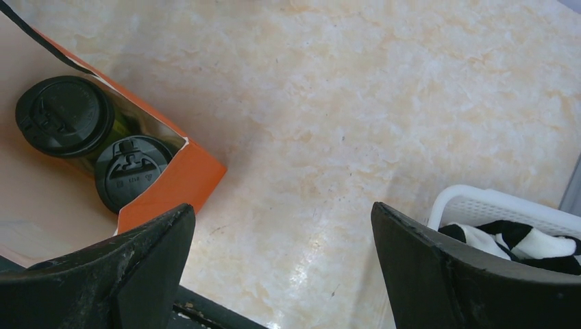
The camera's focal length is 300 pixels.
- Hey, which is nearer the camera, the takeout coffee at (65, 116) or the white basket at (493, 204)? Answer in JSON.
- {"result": "takeout coffee"}
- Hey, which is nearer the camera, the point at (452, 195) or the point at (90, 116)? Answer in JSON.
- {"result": "point at (90, 116)"}
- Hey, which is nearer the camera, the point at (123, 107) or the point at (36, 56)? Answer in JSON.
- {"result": "point at (36, 56)"}
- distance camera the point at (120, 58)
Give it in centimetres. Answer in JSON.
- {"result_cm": 43.3}
